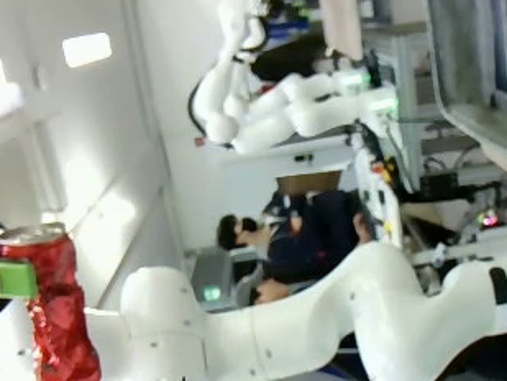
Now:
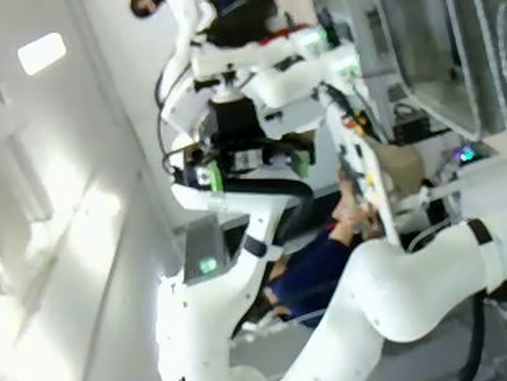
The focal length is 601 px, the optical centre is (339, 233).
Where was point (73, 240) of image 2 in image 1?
[81, 238]
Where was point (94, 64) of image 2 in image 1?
[136, 73]
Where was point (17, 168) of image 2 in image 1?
[39, 153]
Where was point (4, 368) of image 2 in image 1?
out of view
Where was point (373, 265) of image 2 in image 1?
[376, 285]
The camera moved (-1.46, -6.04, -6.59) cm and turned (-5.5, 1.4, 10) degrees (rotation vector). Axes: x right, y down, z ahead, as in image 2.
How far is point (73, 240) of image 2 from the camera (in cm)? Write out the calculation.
In image 1: (81, 238)
Lens distortion: too large to triangulate
Depth ~ 348.7 cm
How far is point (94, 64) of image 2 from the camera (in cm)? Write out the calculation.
In image 1: (136, 73)
Lens distortion: too large to triangulate
Depth ~ 526.3 cm
